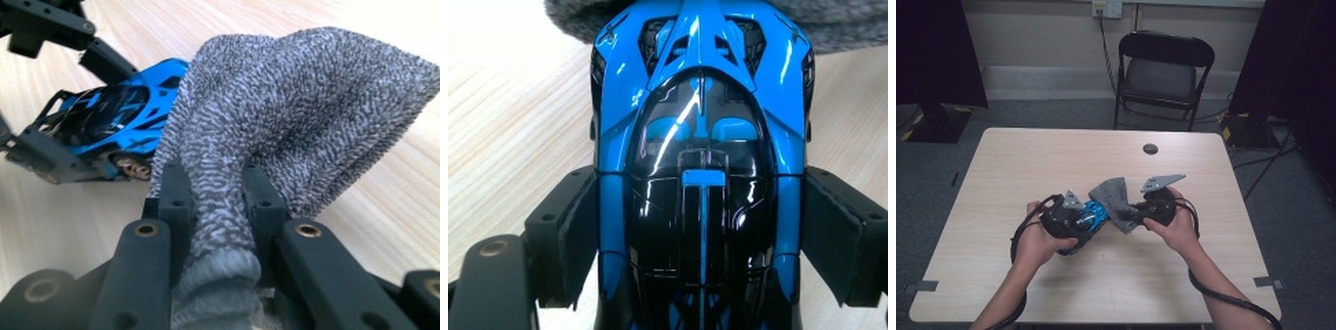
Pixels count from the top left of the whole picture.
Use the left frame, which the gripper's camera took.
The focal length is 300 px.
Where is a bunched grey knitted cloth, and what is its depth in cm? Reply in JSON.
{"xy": [296, 103], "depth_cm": 9.8}
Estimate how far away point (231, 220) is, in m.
0.077
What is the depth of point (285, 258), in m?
0.066
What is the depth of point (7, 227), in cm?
23.0
